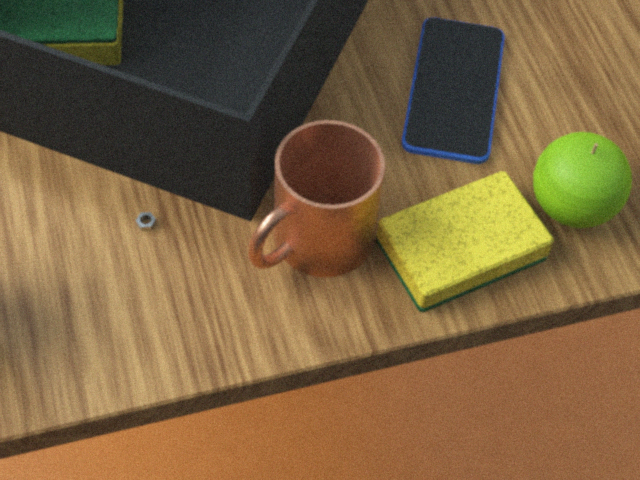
**please estimate depth for the mug at <326, 178>**
33.6 in

**Depth reading at the phone at <454, 91>?**
36.5 in

**If you measured straight from the sponge at <463, 241> to the phone at <454, 91> with a ruler, what would you get?**
6.3 in

**What's the depth of the nut at <143, 218> in this frame?**
33.6 in

